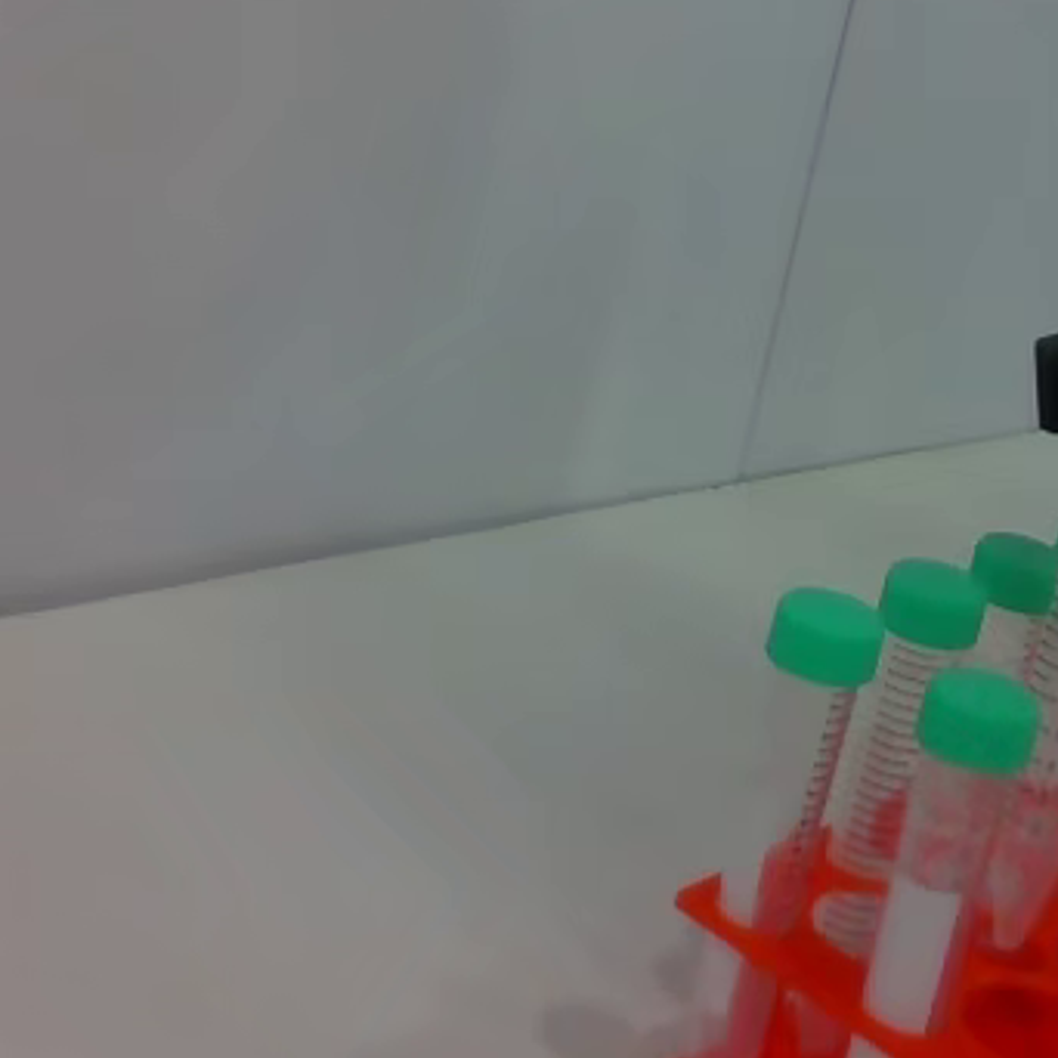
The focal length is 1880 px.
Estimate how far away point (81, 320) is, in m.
0.52
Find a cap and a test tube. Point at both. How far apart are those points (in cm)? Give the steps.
Cap: at (827, 638), depth ≈ 34.6 cm
Test tube: at (979, 725), depth ≈ 32.5 cm
Difference across the image ≈ 2.8 cm
Depth difference = 34.6 - 32.5 = 2.1 cm
Total distance = √(difference across the image² + depth difference²) = √(2.8² + 2.1²) = 3.5 cm
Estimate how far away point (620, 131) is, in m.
0.64
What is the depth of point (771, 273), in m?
0.73
